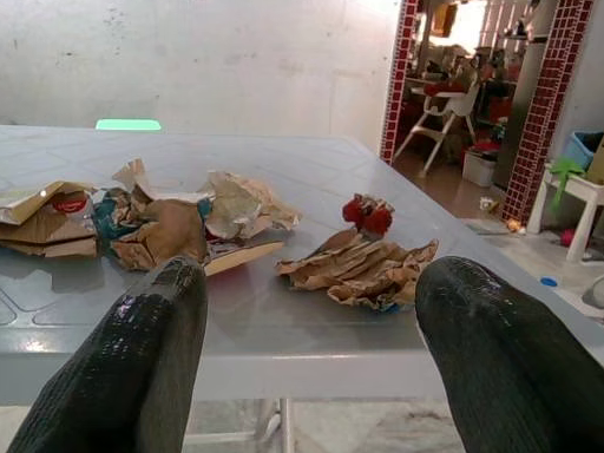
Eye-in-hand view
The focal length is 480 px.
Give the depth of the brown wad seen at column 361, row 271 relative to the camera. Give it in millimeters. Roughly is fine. ~409mm
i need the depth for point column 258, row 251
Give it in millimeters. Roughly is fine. ~397mm
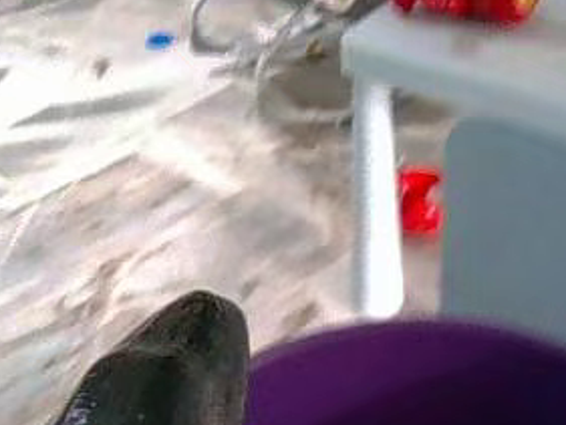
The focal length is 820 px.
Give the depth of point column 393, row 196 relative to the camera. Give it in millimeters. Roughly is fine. ~1137mm
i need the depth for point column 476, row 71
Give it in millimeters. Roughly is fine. ~905mm
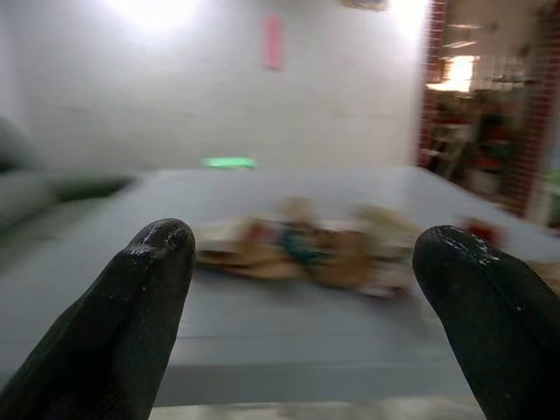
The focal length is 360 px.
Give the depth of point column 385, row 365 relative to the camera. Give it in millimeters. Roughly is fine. ~285mm
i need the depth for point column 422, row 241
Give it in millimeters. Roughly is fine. ~99mm
